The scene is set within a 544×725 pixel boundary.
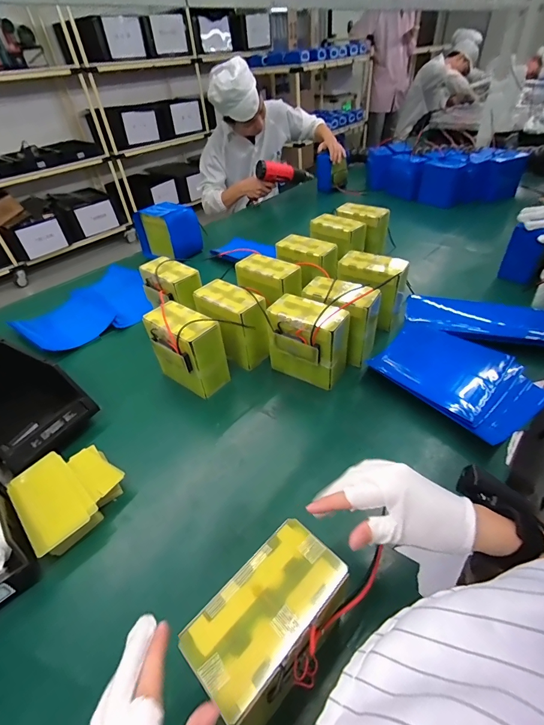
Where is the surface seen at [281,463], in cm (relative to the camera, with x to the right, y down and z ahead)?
(1.6, 16.7, 56.7)

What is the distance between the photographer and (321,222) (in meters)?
0.964

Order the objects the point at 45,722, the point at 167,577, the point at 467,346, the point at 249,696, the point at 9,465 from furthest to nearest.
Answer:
the point at 467,346 > the point at 9,465 > the point at 167,577 > the point at 45,722 > the point at 249,696

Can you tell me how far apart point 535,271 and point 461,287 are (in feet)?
0.649

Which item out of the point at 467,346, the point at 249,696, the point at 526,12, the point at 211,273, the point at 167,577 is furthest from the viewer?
the point at 526,12

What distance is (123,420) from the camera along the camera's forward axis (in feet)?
2.152

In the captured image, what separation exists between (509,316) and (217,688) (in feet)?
2.945

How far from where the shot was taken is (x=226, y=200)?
168.1 centimetres

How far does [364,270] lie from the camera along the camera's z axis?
29.50 inches

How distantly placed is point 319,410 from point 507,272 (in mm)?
708

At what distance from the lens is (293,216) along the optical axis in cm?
178.4

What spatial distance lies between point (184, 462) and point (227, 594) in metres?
0.297

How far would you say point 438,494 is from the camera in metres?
0.324

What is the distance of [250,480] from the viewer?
54.7 cm

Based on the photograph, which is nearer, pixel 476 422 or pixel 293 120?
pixel 476 422

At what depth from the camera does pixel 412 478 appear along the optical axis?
33.6 cm

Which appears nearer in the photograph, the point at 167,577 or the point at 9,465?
the point at 167,577

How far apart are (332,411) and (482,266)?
2.592ft

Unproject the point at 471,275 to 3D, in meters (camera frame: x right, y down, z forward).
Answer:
(0.619, -0.270, 1.065)

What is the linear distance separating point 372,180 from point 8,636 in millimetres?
1925

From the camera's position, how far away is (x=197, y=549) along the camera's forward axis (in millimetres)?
478

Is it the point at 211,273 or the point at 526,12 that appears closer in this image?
the point at 211,273

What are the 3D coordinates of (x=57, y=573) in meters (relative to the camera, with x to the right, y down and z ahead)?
(-0.285, 0.280, 0.456)
